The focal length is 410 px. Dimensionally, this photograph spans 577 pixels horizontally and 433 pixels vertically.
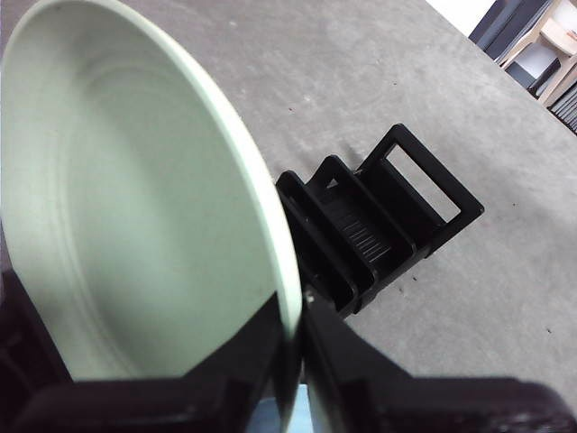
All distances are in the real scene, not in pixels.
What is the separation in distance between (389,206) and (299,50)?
274mm

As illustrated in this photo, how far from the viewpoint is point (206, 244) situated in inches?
6.04

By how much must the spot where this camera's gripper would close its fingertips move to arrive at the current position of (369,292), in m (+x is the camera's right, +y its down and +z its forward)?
(0.054, 0.028, 0.166)

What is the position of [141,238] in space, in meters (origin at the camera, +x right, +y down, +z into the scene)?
(-0.066, 0.009, 0.176)

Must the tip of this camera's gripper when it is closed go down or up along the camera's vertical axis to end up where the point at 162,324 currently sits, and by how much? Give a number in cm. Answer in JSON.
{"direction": "down", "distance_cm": 2.0}

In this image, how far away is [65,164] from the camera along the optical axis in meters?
0.197

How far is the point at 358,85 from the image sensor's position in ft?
1.867

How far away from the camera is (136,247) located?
0.179 meters

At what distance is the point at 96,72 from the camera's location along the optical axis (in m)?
0.162

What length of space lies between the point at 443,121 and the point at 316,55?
207 millimetres

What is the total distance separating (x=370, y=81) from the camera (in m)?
0.588

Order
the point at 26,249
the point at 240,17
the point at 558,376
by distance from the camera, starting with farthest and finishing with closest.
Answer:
the point at 240,17
the point at 558,376
the point at 26,249

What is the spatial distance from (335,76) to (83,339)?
46.3 cm

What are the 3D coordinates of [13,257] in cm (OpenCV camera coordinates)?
(-14.7, 2.1, 21.4)

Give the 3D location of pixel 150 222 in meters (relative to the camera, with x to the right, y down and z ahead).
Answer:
(-0.061, 0.002, 0.172)

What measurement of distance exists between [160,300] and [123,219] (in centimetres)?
4.0

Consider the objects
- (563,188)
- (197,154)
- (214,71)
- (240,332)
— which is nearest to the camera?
(240,332)

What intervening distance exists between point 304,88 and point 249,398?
1.590 feet

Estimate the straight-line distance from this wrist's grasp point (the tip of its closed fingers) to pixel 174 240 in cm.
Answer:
6.1

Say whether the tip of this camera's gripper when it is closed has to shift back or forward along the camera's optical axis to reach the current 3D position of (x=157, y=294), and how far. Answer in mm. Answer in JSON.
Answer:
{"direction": "forward", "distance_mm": 44}

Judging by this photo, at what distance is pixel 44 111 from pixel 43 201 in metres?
0.048

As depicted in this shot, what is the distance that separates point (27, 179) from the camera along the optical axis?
204mm

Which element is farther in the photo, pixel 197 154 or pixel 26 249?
pixel 26 249

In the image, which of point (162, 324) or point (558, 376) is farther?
point (558, 376)

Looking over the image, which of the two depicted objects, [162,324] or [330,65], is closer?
[162,324]

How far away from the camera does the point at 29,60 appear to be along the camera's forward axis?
0.556ft

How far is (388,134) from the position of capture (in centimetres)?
40.8
